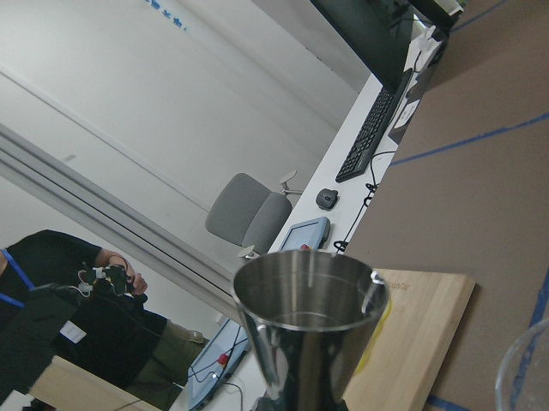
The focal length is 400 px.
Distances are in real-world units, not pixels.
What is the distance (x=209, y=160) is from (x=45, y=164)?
2.17 metres

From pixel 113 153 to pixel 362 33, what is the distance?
1965 mm

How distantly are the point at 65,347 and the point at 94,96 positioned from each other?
1.65 meters

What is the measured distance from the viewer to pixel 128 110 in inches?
100.20

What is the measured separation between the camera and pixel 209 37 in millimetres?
2668

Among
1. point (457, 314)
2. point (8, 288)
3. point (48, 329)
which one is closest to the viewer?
point (457, 314)

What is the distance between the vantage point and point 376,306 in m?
0.17

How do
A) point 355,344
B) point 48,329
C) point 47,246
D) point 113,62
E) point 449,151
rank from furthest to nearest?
point 113,62
point 47,246
point 48,329
point 449,151
point 355,344

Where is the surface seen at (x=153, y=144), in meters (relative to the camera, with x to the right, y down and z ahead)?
(-0.788, -0.412, 2.582)

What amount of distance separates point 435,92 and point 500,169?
37.5cm

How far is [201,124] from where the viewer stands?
272.2cm

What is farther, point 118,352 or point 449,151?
point 118,352

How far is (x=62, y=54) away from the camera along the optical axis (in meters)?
2.44

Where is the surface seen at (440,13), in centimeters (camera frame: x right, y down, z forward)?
(45.3, -53.4, 109.0)

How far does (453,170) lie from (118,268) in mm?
970

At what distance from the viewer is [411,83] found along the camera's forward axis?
1296 mm

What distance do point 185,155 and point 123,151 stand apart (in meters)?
0.39

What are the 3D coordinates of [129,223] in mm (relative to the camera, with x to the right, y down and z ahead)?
(-218, 24, 598)

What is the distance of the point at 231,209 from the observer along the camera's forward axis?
234.6 centimetres

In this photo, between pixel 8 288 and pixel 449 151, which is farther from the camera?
pixel 8 288

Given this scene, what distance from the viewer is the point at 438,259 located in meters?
0.54

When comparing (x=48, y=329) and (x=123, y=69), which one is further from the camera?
(x=123, y=69)

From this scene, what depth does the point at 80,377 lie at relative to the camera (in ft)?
3.64
